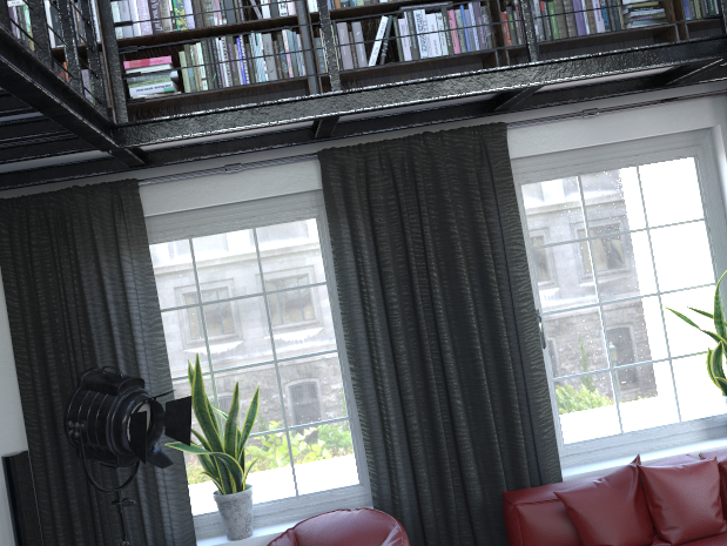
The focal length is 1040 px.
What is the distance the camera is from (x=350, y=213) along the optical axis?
5003 millimetres

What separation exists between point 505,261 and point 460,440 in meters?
0.89

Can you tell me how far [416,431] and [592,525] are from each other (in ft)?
3.03

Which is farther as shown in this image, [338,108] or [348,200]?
[348,200]

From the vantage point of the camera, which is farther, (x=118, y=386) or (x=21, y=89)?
(x=118, y=386)

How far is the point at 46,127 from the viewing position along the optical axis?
3.55 meters

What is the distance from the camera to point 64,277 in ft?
16.1

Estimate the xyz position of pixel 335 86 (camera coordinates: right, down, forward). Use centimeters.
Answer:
(-11, -75, 416)

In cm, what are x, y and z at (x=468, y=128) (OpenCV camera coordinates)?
(51, -71, 506)

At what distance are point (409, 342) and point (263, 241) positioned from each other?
89 centimetres

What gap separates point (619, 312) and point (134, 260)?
2.46 metres

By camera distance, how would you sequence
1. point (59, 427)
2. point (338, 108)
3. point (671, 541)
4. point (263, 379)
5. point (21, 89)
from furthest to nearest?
point (263, 379) → point (59, 427) → point (671, 541) → point (338, 108) → point (21, 89)

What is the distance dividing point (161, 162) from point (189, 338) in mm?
889

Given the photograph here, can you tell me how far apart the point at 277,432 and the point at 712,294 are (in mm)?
2363

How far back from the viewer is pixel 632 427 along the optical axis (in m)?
5.40

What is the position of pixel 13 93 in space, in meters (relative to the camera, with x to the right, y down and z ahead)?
(-0.90, -0.46, 2.68)

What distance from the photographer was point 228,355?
521 cm

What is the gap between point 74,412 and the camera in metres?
4.26

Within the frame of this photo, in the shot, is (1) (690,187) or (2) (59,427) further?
(1) (690,187)

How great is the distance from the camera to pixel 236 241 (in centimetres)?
521

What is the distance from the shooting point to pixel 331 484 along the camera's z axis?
5264mm

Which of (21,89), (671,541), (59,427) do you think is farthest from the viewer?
(59,427)

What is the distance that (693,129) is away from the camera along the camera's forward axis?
5346 mm
